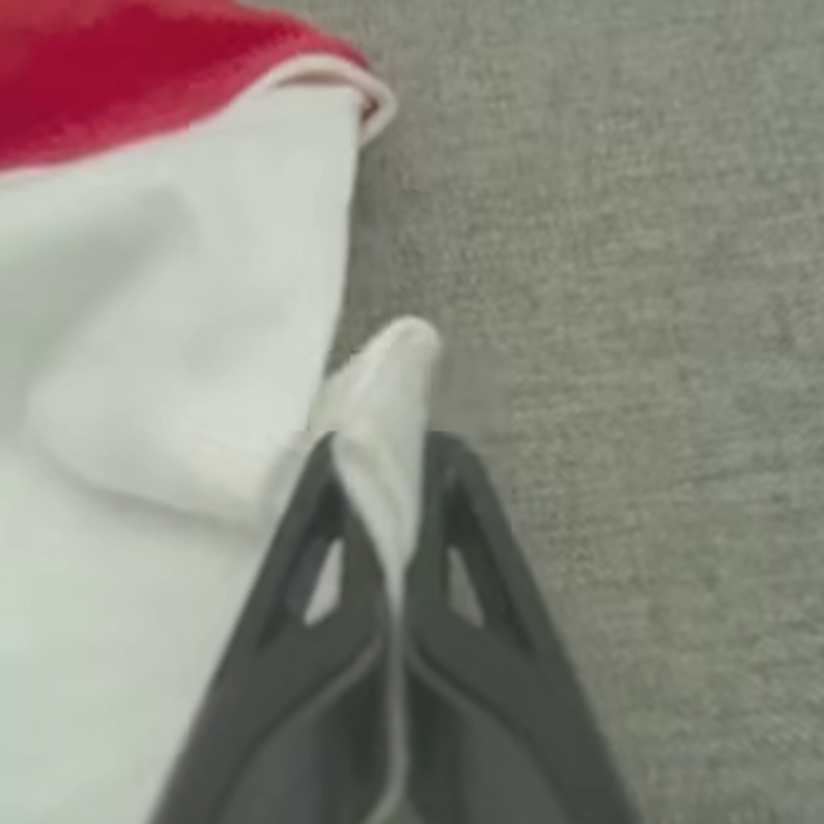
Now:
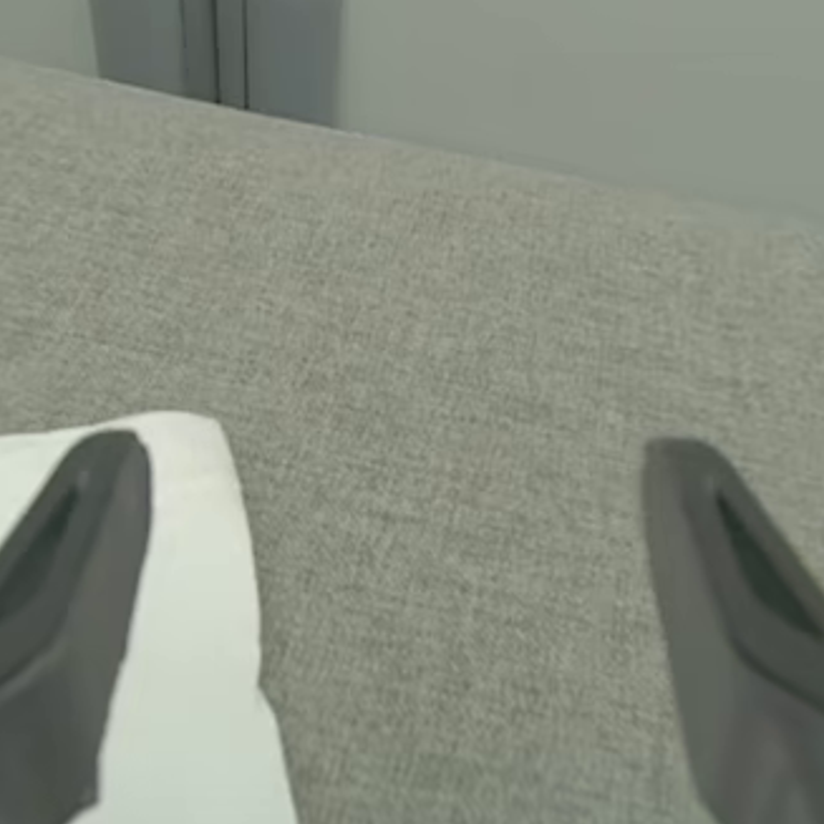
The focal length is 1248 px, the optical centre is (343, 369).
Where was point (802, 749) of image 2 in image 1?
on the gripper
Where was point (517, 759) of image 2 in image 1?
out of view
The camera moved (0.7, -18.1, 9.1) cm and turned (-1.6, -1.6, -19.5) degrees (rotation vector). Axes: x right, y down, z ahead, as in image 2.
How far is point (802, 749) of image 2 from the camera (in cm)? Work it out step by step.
In image 1: it moves with the camera, so can't triangulate
Depth ≈ 8.0 cm
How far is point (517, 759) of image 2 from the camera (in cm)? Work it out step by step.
In image 1: out of view, so can't triangulate
Depth ≈ 16.0 cm
